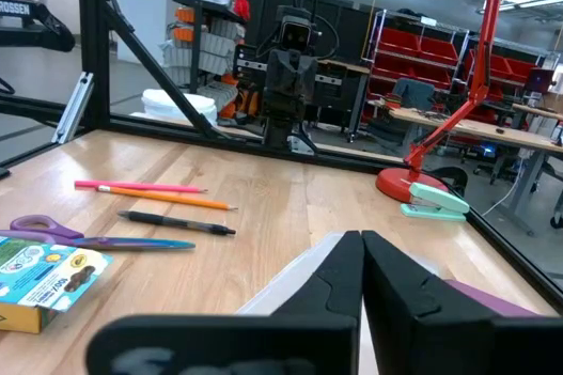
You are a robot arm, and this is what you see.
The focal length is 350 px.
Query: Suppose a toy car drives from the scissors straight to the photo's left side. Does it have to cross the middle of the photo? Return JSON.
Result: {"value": "no"}
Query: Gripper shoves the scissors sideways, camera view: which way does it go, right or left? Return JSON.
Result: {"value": "left"}
